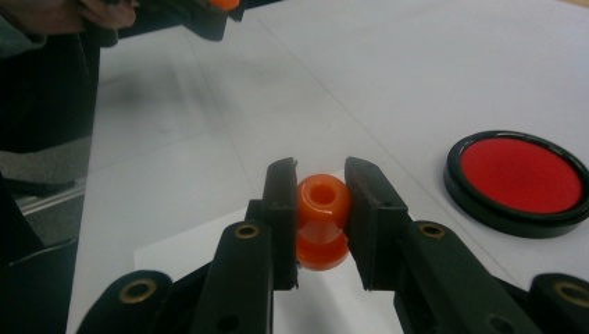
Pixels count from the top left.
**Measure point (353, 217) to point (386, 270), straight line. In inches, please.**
0.6 in.

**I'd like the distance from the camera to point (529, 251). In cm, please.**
14.5 cm.

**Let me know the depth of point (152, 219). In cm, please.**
18.5 cm.

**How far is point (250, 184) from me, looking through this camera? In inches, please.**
7.7 in.

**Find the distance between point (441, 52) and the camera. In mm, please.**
284 mm.

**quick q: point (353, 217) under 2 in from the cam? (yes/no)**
No.

